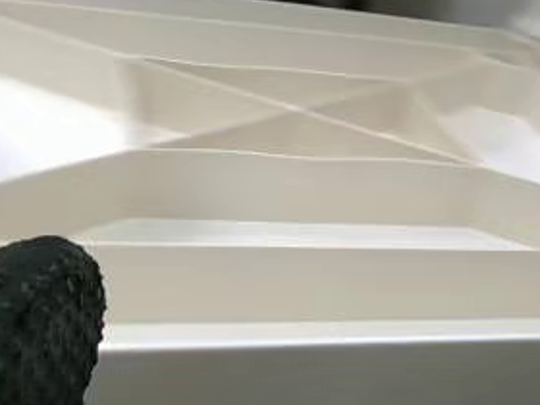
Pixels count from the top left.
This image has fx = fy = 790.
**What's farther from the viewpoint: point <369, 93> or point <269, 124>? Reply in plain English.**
Point <369, 93> is farther.

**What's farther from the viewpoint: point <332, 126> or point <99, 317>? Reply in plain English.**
Point <332, 126> is farther.

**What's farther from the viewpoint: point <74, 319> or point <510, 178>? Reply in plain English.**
Point <510, 178> is farther.

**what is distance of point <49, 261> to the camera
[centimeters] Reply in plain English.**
Roughly 8.9 cm from the viewpoint.

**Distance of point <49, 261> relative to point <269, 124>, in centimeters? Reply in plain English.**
roughly 26.8 cm

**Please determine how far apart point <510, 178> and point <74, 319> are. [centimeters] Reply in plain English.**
It comes to 28.4 cm.

